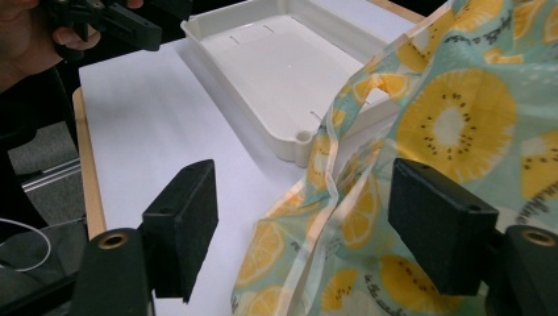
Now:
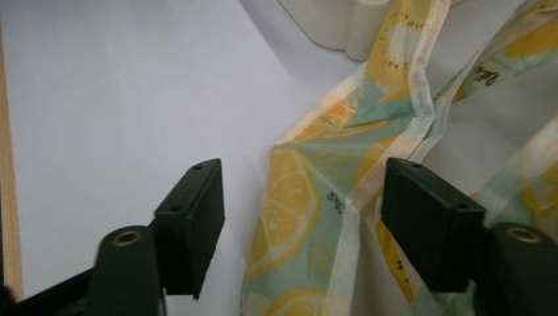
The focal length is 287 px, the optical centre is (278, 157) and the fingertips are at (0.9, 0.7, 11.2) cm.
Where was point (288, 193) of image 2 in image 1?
[268, 243]
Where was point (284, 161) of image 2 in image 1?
[267, 227]
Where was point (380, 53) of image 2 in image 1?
[311, 168]
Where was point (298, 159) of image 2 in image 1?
[274, 226]
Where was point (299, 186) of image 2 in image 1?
[274, 239]
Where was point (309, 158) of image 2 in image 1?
[281, 225]
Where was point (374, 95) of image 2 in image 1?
[311, 189]
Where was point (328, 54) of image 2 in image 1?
[286, 164]
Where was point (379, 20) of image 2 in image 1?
[308, 150]
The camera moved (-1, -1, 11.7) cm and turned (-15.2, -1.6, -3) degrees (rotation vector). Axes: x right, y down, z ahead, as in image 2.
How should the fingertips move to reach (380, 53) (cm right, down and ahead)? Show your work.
Match in image 1: (311, 168)
Lens distortion: small
Corrected for the turn = (311, 168) rotated by (15.2, 1.6, 3) degrees = (322, 93)
Shift in x = 322 − 380 = -58 px
Pixels from centre = 322 − 278 = 44 px
Depth = (focal length × move right − pixels from centre × move ahead) / shift = (287 × (-1) − 44 × 11.7) / (-58) = (-287 − 514.8) / (-58) = -801.8 / (-58) = 13.8 cm
Right of the camera = (x − centre x) × depth / focal length = (380 − 278) × 13.8 / 287 = 4.9 cm
Down from the camera = (y − centre y) × depth / focal length = (53 − 157) × 13.8 / 287 = -5.0 cm
From the fingertips = (right, down, depth) − fingertips = (4.9, -5.0, 13.8) − (0.9, 0.7, 11.2) = (4.0, -5.7, 2.6) cm
Would closing now pinch that exact spot? no
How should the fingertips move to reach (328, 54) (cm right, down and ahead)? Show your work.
Match in image 1: (286, 164)
Lens distortion: small
Corrected for the turn = (286, 164) rotated by (15.2, 1.6, 3) degrees = (296, 87)
Shift in y = 87 − 54 = 33 px
Pixels from centre = 87 − 157 = -70 px
Depth = (focal length × move down − pixels from centre × move ahead) / shift = (287 × (-1) − (-70) × 11.7) / 33 = (-287 − (-819)) / 33 = 532 / 33 = 16.1 cm
Right of the camera = (x − centre x) × depth / focal length = (328 − 278) × 16.1 / 287 = 2.8 cm
Down from the camera = (y − centre y) × depth / focal length = (54 − 157) × 16.1 / 287 = -5.8 cm
From the fingertips = (right, down, depth) − fingertips = (2.8, -5.8, 16.1) − (0.9, 0.7, 11.2) = (1.9, -6.5, 4.9) cm
Would closing now pinch that exact spot? no
